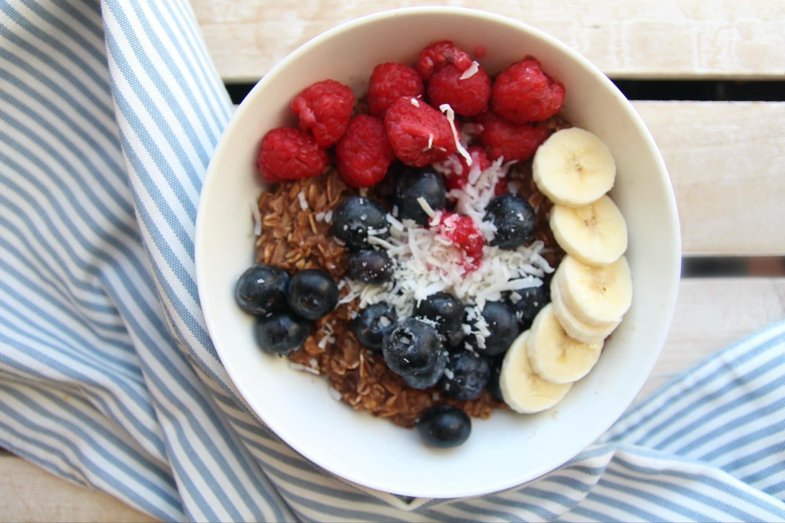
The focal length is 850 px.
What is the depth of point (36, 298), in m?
0.32
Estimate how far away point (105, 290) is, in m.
0.32
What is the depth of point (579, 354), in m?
0.29
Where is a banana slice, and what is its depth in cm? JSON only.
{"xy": [574, 167], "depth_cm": 28.8}
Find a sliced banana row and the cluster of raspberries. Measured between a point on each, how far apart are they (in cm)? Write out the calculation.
Sliced banana row: at (575, 278), depth ≈ 28.6 cm
Cluster of raspberries: at (415, 118), depth ≈ 27.3 cm
Gap across the image ≈ 7.5 cm
Depth gap = 28.6 - 27.3 = 1.3 cm
Distance = √(gap across the image² + depth gap²) = √(7.5² + 1.3²) = 7.6 cm
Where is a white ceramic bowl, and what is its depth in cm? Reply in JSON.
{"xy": [505, 431], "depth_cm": 29.9}
